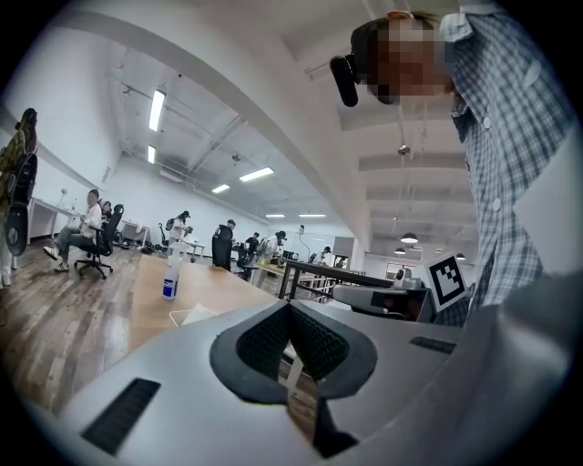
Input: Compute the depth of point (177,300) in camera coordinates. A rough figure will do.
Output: 0.5 m
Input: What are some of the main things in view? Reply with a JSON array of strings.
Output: ["people", "tables", "office chairs", "bottle", "ceiling lights", "black-and-white marker", "gripper"]
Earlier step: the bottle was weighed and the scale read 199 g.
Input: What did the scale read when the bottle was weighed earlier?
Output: 199 g
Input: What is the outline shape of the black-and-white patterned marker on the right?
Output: Square
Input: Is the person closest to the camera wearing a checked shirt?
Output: Yes, the closest person is wearing a checked shirt.
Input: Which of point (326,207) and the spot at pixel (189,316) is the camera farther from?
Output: point (326,207)
